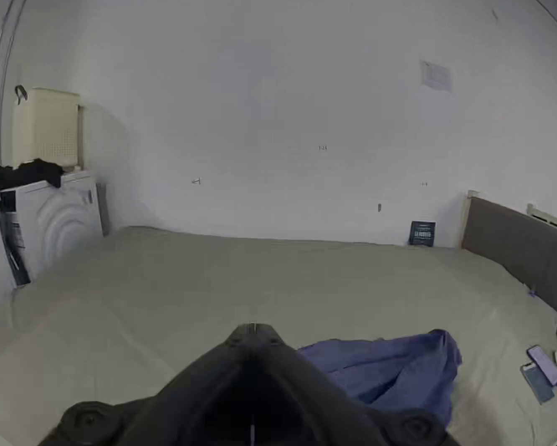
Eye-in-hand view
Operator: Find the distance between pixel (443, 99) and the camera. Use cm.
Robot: It's roughly 103.9 cm from the lens.
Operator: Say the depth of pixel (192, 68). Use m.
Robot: I'd estimate 1.019 m.
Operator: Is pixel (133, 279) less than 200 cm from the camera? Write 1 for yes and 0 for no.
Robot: 1
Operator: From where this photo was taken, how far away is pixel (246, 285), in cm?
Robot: I'd say 72.5 cm.
